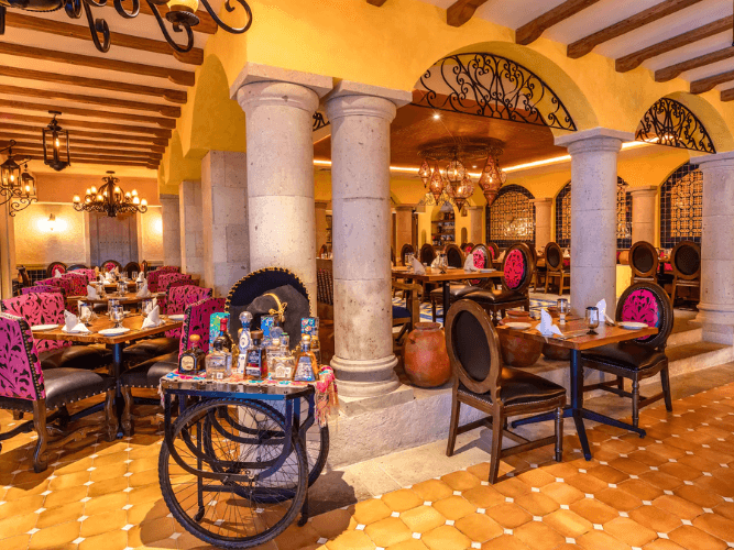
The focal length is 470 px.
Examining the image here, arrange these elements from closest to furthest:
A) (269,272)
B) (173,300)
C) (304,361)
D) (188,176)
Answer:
(304,361), (269,272), (173,300), (188,176)

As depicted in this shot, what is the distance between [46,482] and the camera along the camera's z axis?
9.53ft

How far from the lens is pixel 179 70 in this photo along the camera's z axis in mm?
4744

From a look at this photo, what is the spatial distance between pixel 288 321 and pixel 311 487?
98 cm

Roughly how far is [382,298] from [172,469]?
1746mm

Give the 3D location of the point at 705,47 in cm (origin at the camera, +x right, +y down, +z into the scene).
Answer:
(323, -217, 447)

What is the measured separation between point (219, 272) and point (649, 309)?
13.9 ft

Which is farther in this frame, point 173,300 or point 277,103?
point 173,300

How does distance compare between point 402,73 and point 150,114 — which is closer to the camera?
point 402,73

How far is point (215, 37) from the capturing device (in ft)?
12.6

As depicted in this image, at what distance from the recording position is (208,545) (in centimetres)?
230

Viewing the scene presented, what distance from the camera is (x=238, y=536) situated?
2.33 m

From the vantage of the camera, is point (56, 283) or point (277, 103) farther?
point (56, 283)

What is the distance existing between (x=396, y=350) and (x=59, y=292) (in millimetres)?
3450

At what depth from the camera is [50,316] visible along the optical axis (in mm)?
4244

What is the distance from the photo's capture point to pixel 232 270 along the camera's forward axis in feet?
17.7

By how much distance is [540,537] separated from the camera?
2286mm

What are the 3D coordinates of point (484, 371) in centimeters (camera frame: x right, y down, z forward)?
(72, 59, 289)

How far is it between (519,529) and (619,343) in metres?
2.16

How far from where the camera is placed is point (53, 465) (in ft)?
10.3

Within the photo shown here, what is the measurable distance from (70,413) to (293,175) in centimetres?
290

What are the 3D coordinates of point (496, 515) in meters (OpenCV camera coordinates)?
(0.68, 1.26, 2.48)

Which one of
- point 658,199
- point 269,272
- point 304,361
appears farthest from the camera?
point 658,199
